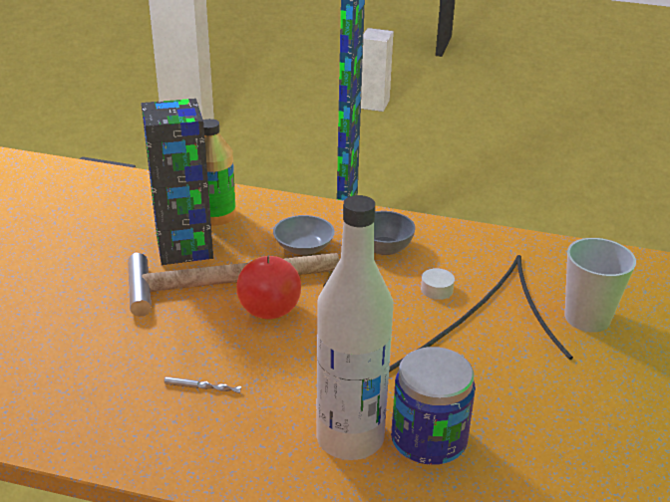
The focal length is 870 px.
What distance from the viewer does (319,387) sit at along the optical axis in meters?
0.910

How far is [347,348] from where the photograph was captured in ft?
2.791

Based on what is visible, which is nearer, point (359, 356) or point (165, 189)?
point (359, 356)

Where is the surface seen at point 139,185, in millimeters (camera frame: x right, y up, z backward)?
(-318, 106, -1422)

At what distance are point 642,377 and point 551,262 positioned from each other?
25.7 centimetres

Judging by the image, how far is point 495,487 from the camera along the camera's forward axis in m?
0.908

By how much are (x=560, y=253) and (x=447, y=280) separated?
210 millimetres

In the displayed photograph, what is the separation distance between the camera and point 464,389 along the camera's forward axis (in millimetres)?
884

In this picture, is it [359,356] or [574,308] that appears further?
[574,308]

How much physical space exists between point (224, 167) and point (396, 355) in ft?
1.311

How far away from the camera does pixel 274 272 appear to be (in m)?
1.098

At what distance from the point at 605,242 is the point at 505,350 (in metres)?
0.198

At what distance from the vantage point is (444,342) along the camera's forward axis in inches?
43.50

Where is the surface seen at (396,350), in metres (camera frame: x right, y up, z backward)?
(0.077, -0.125, -1.091)

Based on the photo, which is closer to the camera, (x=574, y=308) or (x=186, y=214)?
(x=574, y=308)

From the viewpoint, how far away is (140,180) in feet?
4.711

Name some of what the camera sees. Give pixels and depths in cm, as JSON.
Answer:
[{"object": "cup", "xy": [593, 289], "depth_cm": 107.8}, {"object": "bowl", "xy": [392, 231], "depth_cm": 130.1}]

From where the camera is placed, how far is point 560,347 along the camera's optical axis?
3.581 ft
